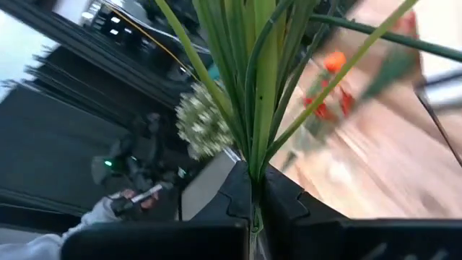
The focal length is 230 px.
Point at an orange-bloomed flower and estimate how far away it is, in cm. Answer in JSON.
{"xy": [336, 60], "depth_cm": 52.0}
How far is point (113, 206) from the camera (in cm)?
60.4
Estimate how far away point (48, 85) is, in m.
2.308
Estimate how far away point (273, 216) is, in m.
0.074
